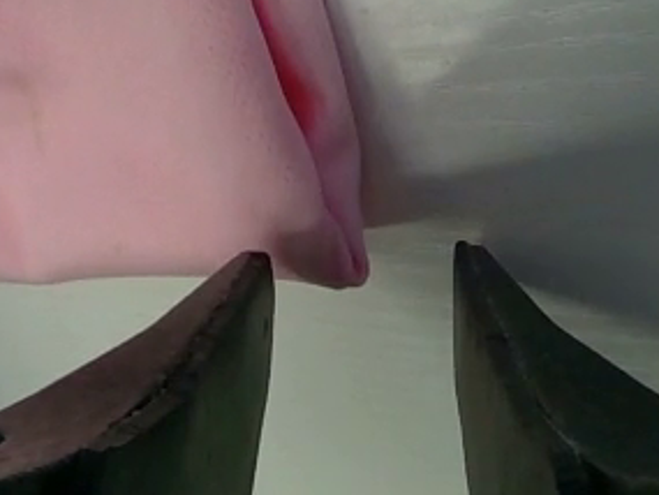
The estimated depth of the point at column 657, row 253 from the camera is 5.4 inches.
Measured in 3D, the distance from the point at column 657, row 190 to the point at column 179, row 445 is 3.2 inches.
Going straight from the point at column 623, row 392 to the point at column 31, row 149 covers 5.3 inches.
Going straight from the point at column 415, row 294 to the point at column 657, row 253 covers 1.9 inches.
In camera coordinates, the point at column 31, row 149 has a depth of 7.3 inches.
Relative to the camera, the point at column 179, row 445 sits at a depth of 3.4 inches.
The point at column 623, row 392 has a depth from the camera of 3.5 inches.
